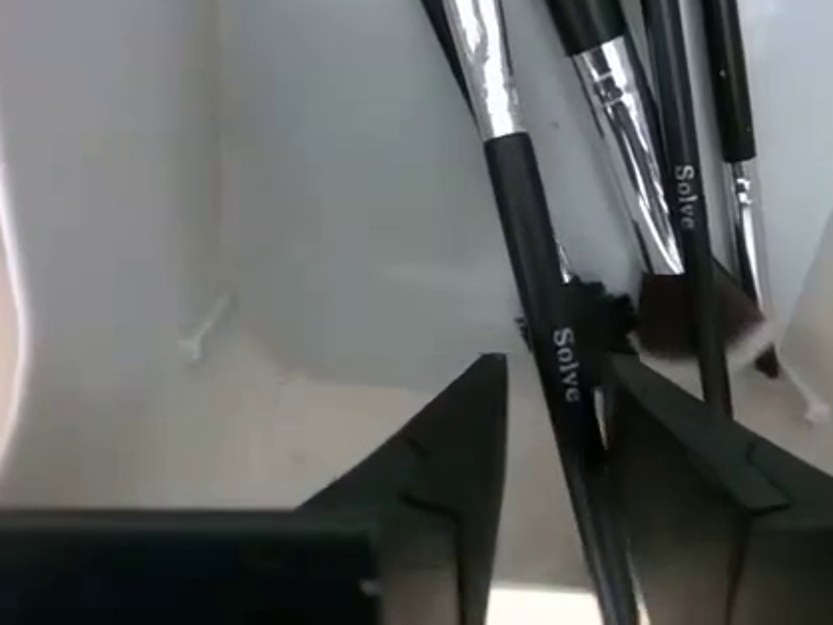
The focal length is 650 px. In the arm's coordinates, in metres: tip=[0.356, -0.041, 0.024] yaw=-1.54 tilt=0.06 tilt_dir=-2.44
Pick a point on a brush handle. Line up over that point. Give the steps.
Brush handle: at (547, 309)
Where the gripper would land: (559, 380)
Gap right in the picture ≈ -0.004 m
Gap up in the picture ≈ 0.015 m
Picture right, in the arm's axes = (cos(yaw), sin(yaw)) = (cos(-1.54), sin(-1.54)) = (0.031, -1.000)
Picture up, in the arm's axes = (-sin(yaw), cos(yaw)) = (1.000, 0.031)
Move = gap right * picture right + gap up * picture up = -0.004 * (0.031, -1.000) + 0.015 * (1.000, 0.031) = (0.015, 0.004) m
Goal = tip + move = (0.356, -0.041) + (0.015, 0.004) = (0.371, -0.037) m
Distance to move = sqrt(0.015^2 + 0.004^2) = 0.016 m
Lined up before moving (within 0.02 m)? 0.016 < 0.02, so yes
